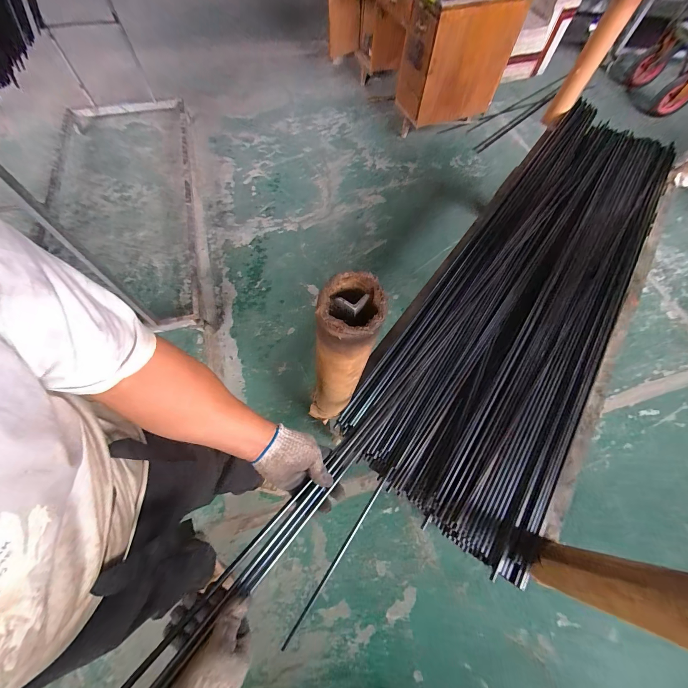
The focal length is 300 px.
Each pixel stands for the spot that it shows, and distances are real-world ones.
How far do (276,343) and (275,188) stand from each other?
1159mm

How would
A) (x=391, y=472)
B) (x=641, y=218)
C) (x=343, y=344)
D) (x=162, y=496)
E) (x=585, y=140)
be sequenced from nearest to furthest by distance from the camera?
(x=343, y=344), (x=162, y=496), (x=391, y=472), (x=641, y=218), (x=585, y=140)

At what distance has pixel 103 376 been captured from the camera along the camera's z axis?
0.301m

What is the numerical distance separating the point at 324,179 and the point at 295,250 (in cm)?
63.1

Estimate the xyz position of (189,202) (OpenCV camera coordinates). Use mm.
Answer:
(-901, -825, 1732)

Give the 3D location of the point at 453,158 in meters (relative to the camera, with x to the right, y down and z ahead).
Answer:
(0.811, -1.379, 2.206)

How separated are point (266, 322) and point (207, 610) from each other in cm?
125.3

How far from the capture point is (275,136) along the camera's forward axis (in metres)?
2.232

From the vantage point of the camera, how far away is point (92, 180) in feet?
6.466

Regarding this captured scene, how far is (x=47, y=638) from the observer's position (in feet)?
0.823

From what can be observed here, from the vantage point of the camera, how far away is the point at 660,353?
159.3 centimetres

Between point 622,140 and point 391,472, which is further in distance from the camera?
point 622,140

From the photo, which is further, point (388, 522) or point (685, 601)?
point (388, 522)

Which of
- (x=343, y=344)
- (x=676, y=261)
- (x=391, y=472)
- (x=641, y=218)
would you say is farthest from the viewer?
(x=676, y=261)

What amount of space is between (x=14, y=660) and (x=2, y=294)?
25.9 centimetres

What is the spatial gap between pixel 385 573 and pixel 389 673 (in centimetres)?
27.4

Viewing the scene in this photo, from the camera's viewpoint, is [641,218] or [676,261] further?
[676,261]

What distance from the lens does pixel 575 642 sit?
106.8cm

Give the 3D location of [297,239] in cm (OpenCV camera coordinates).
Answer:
(-28.5, -63.9, 181.4)

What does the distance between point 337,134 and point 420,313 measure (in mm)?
2046

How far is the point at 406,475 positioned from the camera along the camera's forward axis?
0.720 m

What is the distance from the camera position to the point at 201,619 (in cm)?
42.7

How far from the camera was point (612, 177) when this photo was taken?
3.987ft
